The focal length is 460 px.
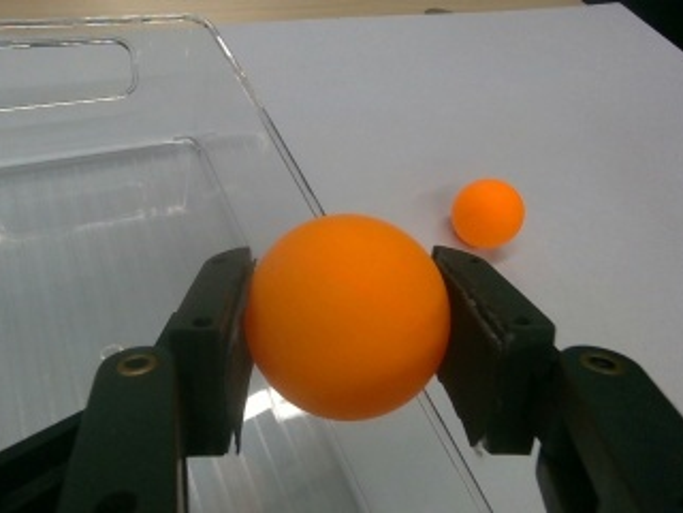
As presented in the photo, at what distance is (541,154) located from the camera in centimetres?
36.6

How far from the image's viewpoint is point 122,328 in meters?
0.198

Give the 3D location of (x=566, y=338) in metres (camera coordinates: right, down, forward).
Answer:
(0.125, 0.046, 0.271)

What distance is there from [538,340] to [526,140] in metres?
0.338

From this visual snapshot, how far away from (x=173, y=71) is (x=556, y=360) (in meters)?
0.233

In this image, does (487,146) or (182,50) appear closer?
(182,50)

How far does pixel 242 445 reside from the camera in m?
0.186

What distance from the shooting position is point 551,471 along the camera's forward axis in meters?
0.070

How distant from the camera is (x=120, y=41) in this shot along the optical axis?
0.664 feet

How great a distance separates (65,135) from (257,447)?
19.9 centimetres

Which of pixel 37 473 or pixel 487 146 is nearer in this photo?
pixel 37 473

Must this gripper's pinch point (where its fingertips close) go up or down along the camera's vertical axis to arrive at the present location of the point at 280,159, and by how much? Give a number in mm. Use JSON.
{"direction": "up", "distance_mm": 46}

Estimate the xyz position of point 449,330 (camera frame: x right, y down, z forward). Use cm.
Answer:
(1.9, 1.3, 8.6)

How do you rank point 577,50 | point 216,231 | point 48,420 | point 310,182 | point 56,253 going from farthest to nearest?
1. point 577,50
2. point 310,182
3. point 216,231
4. point 56,253
5. point 48,420

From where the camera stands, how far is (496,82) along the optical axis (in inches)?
16.09

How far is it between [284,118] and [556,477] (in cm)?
27.7

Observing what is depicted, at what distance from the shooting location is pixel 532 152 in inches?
14.37

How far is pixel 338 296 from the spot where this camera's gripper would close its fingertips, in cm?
4.3

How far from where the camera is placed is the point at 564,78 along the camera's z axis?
44.6cm

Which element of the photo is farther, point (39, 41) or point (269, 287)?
point (39, 41)

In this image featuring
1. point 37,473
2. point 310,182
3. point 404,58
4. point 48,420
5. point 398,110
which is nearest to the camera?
point 37,473

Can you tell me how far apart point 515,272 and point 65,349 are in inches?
9.66

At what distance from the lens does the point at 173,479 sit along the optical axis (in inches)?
1.89

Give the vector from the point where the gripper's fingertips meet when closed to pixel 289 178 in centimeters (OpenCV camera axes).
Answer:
(-1.9, -3.7, 6.2)

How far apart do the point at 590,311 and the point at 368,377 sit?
25.4 centimetres

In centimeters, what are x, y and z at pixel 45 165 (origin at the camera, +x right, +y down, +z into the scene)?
(-15.7, -4.8, 23.2)

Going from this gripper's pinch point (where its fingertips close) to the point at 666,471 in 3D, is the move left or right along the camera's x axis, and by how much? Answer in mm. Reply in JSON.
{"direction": "right", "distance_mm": 36}
